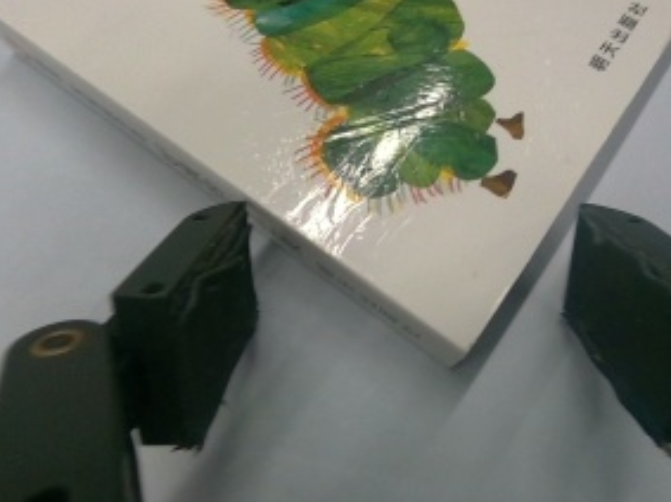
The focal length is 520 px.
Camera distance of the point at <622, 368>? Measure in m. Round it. 0.07
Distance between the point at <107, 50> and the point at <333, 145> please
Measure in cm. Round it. 5
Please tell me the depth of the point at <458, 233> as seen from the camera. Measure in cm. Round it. 9
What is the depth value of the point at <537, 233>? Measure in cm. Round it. 9
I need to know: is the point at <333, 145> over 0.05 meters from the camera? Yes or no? yes
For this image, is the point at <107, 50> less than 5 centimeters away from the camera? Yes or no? no
